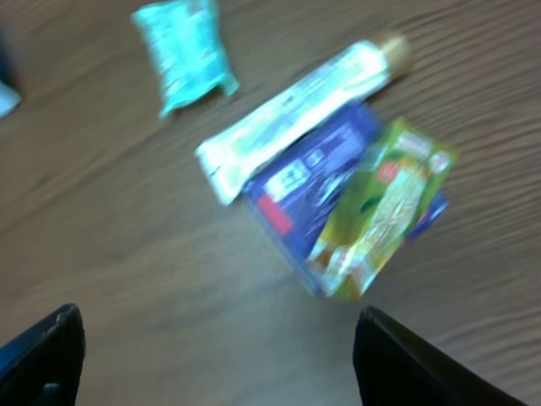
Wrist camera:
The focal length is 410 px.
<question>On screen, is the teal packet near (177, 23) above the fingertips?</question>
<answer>Yes.</answer>
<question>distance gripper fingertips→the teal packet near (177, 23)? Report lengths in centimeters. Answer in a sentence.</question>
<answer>The gap from the gripper tips to the teal packet near (177, 23) is around 38.9 cm.</answer>
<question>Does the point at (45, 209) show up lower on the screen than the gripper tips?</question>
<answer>No.</answer>
